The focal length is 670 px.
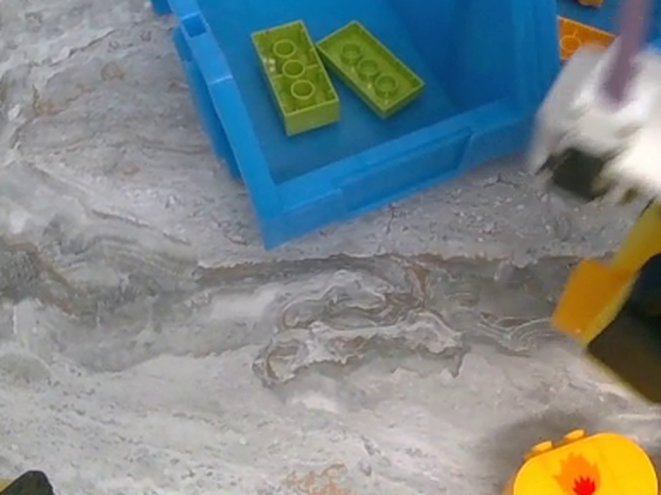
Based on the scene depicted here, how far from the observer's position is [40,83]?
420 millimetres

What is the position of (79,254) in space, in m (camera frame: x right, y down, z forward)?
(-0.134, 0.004, 0.367)

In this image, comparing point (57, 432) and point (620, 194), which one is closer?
point (620, 194)

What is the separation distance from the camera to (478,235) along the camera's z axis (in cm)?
36.5

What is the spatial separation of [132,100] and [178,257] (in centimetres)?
11.2

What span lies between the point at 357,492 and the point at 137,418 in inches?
4.36

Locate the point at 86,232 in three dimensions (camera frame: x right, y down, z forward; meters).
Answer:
(-0.132, -0.008, 0.373)

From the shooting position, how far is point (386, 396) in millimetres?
327

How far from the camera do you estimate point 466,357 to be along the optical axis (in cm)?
33.4

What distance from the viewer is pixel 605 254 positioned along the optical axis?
1.173 ft

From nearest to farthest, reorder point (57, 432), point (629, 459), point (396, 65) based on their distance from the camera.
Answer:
point (629, 459)
point (57, 432)
point (396, 65)

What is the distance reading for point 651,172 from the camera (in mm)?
195

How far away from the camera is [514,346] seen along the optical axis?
336mm

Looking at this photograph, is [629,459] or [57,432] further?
[57,432]

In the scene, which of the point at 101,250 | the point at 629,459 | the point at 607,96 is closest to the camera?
the point at 607,96

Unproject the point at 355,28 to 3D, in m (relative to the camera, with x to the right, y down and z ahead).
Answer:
(0.015, -0.133, 0.413)

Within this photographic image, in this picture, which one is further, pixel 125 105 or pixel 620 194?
pixel 125 105

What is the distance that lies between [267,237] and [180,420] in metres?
0.10

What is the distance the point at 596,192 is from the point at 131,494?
9.50 inches

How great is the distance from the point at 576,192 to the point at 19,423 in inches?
10.79

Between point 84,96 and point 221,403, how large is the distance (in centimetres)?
21.0

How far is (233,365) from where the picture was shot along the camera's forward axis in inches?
13.23

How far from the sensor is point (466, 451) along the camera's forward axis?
0.31 meters
